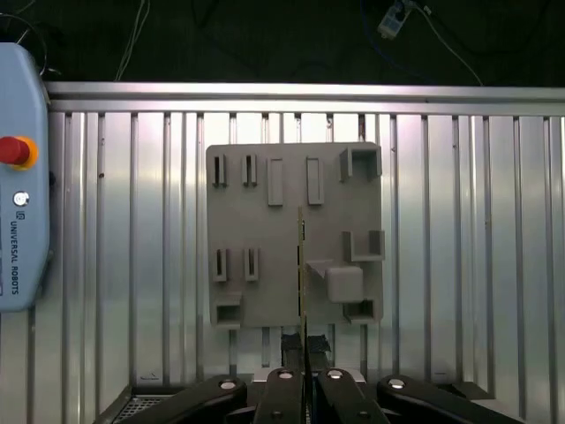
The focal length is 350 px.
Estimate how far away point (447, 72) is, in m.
1.31
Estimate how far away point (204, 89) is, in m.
0.43
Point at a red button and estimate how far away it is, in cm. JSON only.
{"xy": [14, 150], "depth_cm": 35.7}
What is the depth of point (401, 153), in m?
0.43
